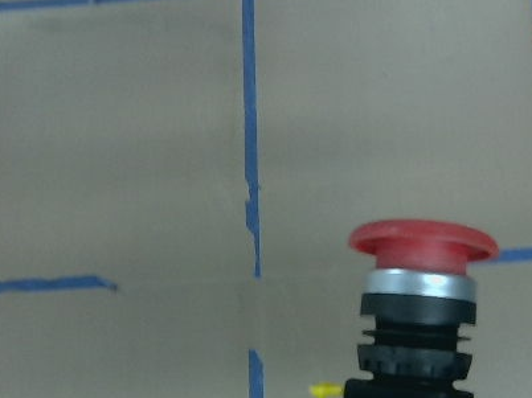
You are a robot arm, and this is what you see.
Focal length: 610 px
* **the red cap breadth:** 11 mm
* **the red cap len:** 36 mm
